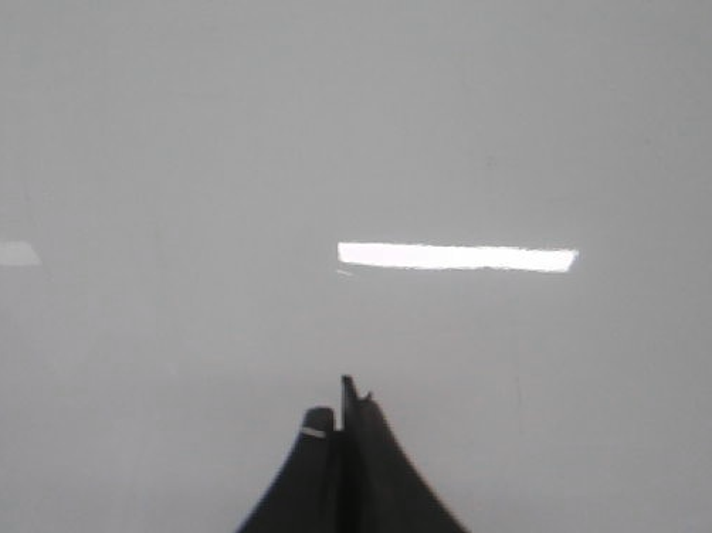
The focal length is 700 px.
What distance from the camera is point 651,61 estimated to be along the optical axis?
35.8 cm

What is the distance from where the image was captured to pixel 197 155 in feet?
1.20

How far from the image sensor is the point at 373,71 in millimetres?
367

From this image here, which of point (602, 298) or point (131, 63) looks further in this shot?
point (131, 63)

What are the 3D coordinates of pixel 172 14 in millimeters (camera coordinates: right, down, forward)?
(-99, -135, 375)

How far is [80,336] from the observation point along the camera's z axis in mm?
361

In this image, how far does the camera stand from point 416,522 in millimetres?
78

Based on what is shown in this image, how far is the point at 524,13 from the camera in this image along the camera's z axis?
36.4cm

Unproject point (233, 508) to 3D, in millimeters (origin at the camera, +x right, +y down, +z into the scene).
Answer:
(-62, 122, 352)

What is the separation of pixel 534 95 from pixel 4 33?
286 mm

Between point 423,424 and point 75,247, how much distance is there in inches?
7.95

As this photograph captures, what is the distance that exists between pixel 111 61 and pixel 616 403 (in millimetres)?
314

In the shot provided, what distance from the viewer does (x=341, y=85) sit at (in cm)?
36.7

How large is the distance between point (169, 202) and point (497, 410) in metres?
0.20

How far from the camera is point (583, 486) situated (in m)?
0.34

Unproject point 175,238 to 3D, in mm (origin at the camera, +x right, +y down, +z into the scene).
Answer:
(-94, -14, 362)

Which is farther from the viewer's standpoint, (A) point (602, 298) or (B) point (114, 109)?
(B) point (114, 109)

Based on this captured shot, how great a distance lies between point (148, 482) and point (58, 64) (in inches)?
8.96

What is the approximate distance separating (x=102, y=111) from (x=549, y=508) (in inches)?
12.05

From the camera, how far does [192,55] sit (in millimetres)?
373
